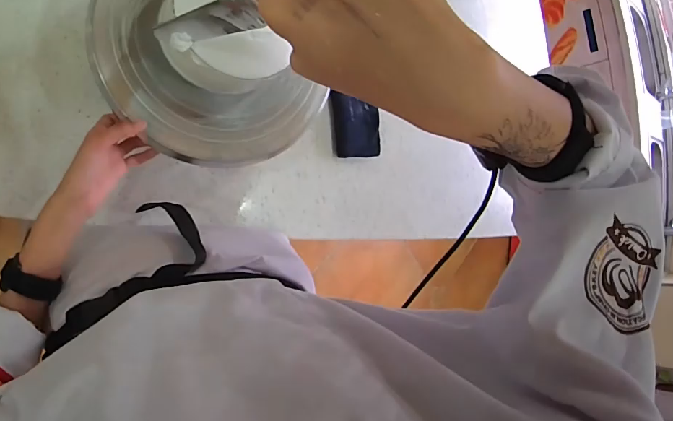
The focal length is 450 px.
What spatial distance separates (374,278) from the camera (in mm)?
1740

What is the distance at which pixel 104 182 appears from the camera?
40.0 centimetres

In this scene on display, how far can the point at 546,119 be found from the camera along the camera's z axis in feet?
0.722

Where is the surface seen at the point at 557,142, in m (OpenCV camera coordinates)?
(0.133, -0.031, 0.236)

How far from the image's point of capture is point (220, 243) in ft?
1.456

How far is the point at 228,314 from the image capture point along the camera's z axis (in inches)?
11.40

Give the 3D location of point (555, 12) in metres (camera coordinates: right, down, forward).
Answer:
(1.252, -0.922, 1.996)

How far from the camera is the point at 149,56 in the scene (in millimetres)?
416

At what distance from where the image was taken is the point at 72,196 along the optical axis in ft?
1.161

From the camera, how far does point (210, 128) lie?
47.5cm

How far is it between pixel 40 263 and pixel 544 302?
0.391m

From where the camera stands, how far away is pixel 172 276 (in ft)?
1.285

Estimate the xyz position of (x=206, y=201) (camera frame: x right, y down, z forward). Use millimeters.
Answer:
(-178, -11, 594)
